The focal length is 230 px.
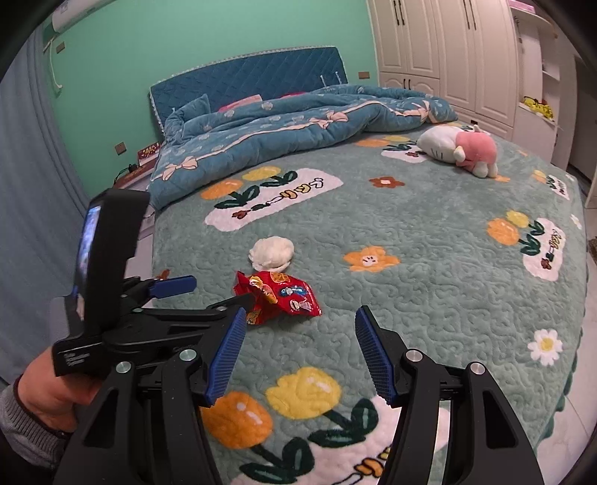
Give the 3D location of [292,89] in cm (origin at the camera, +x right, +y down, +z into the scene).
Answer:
(-4.4, -143.2, 164.8)

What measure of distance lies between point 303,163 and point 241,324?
2.060ft

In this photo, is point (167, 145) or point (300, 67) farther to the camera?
point (300, 67)

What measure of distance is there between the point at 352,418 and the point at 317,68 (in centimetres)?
235.5

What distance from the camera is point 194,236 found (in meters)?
0.480

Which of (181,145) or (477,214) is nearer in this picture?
(477,214)

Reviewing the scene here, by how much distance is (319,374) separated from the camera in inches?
9.31

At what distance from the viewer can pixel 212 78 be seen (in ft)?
4.310

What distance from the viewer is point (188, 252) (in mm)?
438

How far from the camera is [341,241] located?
15.56 inches

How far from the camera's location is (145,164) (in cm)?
137.4

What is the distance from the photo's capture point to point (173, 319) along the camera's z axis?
0.432 ft

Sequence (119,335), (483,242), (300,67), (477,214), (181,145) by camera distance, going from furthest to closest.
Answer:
(300,67) > (181,145) > (477,214) > (483,242) > (119,335)

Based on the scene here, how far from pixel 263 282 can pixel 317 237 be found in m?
0.157

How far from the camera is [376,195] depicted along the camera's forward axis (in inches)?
19.22

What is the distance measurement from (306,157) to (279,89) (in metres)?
1.423

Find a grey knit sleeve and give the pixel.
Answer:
(22, 433)

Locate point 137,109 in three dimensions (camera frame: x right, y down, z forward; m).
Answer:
(-1.247, -1.119, 1.195)

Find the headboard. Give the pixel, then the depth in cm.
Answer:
(246, 80), 144.3 cm
